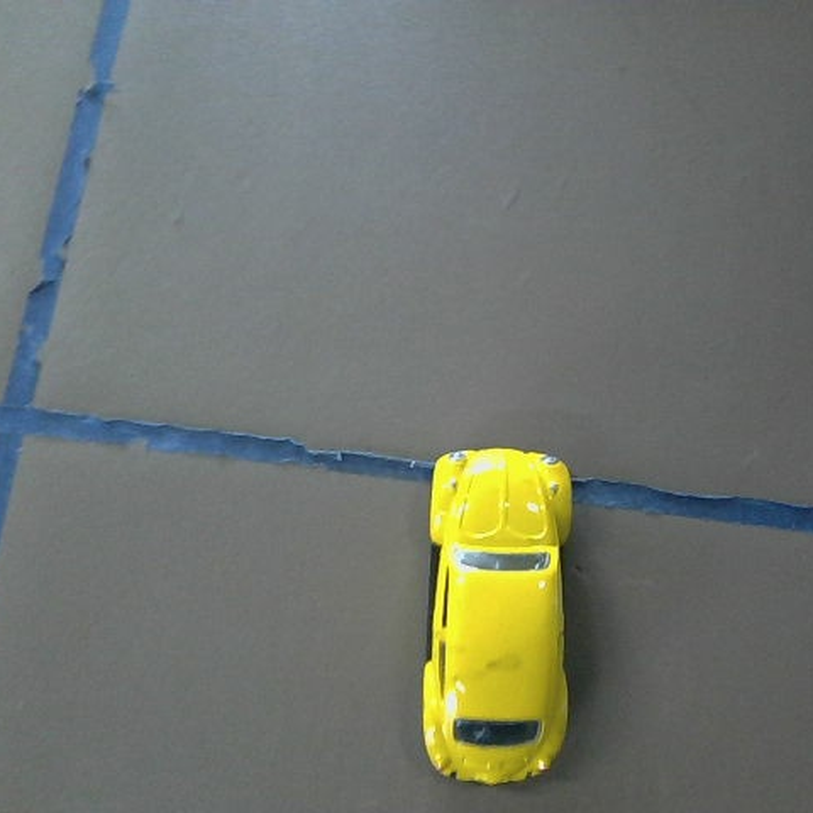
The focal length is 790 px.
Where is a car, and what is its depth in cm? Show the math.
Pixel: (493, 703)
Edges: (429, 614), (563, 618)
Apparent size = √((563 − 429)² + (618 − 614)²) = 134 px
Physical size ≈ 4.3 cm
Distance from the camera = focal length × physical size ÷ apparent size = 790 × 4.3 ÷ 134 = 25.4 cm
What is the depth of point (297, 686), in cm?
26.6
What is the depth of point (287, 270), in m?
0.29
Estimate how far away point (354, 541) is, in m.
0.28
